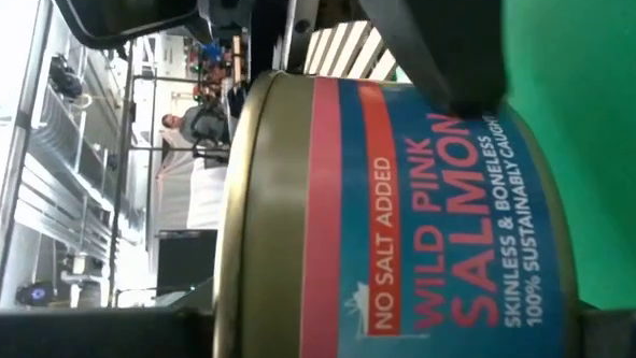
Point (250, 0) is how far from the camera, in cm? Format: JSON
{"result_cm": 11}
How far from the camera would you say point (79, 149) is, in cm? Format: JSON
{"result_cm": 393}
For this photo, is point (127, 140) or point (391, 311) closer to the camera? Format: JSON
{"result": "point (391, 311)"}
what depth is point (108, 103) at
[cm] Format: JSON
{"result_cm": 405}
